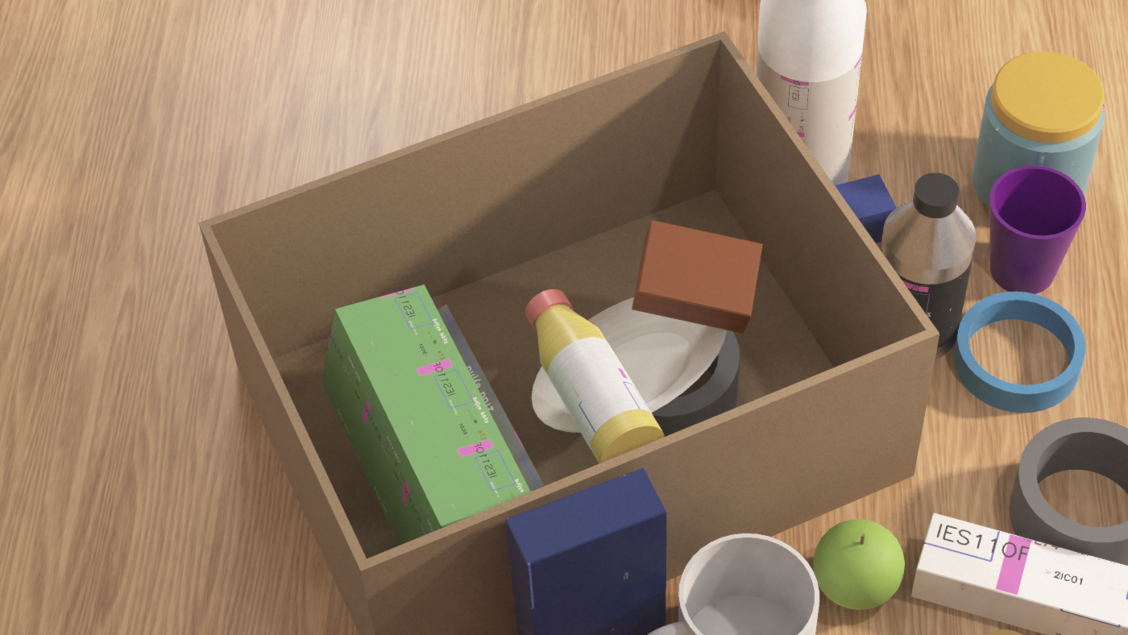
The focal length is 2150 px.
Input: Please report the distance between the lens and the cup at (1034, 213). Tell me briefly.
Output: About 161 centimetres.
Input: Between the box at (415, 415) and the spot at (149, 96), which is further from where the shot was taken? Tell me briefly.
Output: Probably the spot at (149, 96).
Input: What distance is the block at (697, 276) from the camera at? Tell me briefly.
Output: The depth is 143 centimetres.
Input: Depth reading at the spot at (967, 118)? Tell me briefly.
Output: It's 171 centimetres away.
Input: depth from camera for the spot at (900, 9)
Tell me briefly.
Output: The depth is 179 centimetres.
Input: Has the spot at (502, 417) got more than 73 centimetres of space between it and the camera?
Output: yes
